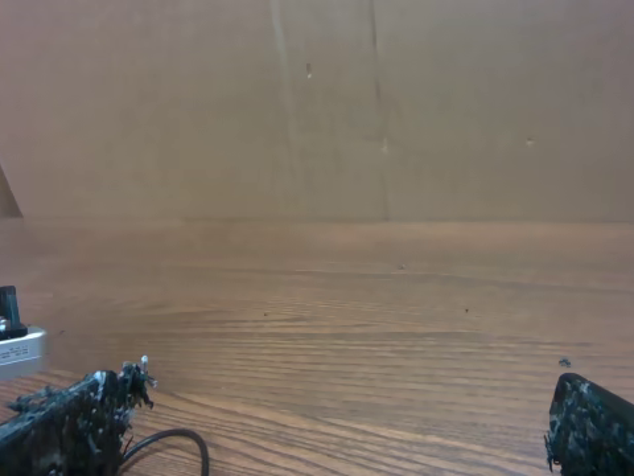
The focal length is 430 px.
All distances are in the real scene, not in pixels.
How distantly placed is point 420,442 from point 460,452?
27 mm

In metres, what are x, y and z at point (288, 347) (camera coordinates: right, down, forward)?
(-0.026, 0.103, 0.410)

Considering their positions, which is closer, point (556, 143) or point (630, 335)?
point (630, 335)

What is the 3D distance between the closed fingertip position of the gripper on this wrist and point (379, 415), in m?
0.247

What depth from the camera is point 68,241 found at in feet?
2.579

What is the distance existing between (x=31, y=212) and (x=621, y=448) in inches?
44.21

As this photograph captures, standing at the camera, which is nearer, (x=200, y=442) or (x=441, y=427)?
(x=441, y=427)

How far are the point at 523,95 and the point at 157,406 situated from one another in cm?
52.2

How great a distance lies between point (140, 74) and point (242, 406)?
58.4 cm

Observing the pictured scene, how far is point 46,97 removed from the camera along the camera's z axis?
80.7 cm

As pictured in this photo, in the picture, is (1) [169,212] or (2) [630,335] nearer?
(2) [630,335]

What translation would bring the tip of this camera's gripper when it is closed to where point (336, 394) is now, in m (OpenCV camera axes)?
(0.010, 0.092, 0.250)

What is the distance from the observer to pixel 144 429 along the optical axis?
34.8 cm

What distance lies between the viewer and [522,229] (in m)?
0.551

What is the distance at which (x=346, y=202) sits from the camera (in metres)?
0.665

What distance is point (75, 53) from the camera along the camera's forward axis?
0.741 metres

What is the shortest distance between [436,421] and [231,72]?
55.4 cm

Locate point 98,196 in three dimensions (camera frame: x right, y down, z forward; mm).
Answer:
(-425, -82, 864)

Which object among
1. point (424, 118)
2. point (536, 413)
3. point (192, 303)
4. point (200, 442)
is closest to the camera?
point (536, 413)

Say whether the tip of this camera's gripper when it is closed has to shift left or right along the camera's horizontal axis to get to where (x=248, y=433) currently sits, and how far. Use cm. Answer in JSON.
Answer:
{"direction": "left", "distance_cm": 5.7}

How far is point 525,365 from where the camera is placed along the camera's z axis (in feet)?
1.104

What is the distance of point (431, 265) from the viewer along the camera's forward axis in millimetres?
506

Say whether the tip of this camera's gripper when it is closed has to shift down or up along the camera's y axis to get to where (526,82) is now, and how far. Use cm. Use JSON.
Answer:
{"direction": "up", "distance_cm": 22.4}

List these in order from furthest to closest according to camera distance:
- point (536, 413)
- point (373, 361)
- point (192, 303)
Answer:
point (192, 303) → point (373, 361) → point (536, 413)

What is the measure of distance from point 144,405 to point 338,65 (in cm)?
46.6

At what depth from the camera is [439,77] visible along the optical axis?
540 millimetres

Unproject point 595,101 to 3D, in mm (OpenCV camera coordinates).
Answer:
(330, -162, 483)
